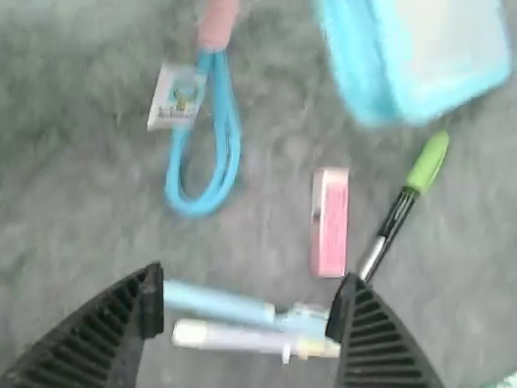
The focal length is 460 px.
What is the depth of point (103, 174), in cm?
24.8
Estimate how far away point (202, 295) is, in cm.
25.3
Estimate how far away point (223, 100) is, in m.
0.265
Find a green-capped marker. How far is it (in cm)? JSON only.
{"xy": [403, 204], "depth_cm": 28.5}
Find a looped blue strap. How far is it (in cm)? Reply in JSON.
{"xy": [205, 153], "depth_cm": 26.1}
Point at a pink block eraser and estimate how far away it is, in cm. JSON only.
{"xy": [329, 221], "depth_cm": 26.3}
